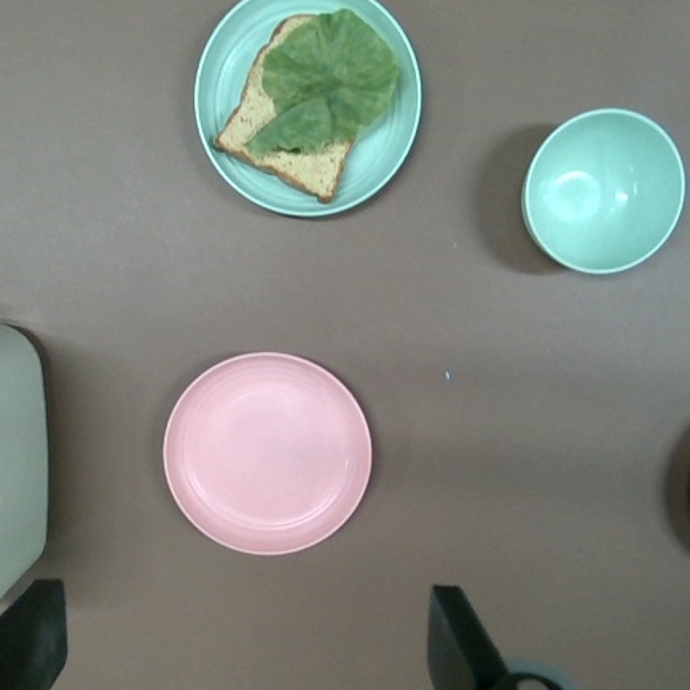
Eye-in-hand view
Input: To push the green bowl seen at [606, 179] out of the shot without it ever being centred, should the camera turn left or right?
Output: Left.
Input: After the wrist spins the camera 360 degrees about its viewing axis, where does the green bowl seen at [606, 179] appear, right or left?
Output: Right.
